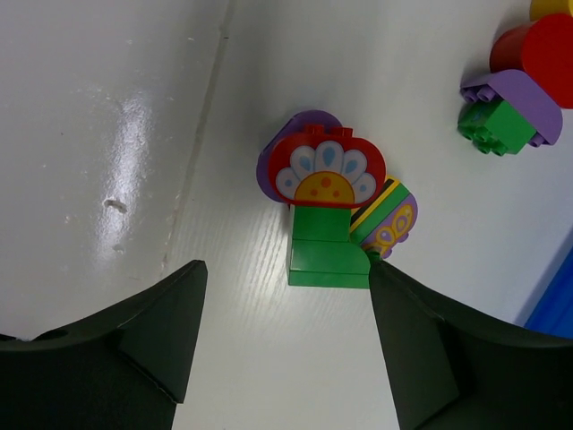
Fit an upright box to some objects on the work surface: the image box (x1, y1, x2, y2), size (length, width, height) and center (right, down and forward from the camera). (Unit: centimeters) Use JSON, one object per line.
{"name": "green toy block", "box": [458, 100, 536, 156], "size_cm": [3.5, 2.7, 3.0], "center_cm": [13.5, -5.7, 23.1]}

